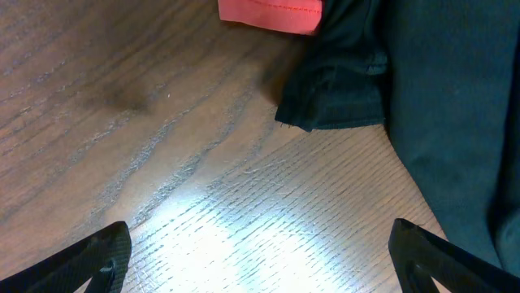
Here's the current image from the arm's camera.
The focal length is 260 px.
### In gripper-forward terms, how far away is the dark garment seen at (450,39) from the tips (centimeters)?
About 8.4 centimeters.

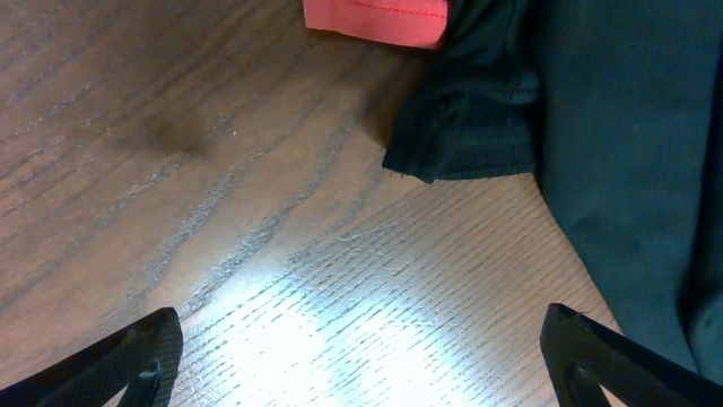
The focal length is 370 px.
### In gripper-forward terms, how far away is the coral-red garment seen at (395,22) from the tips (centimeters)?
About 8.5 centimeters.

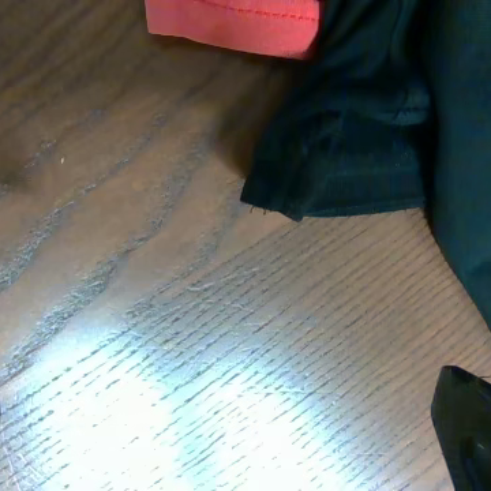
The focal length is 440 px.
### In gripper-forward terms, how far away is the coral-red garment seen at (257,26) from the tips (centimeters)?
About 8.5 centimeters.

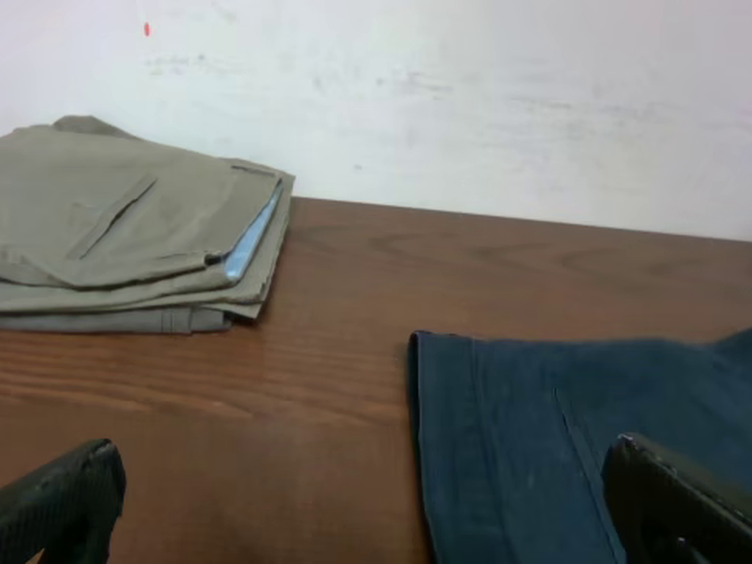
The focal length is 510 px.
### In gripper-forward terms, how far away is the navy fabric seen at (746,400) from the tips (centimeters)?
About 21.9 centimeters.

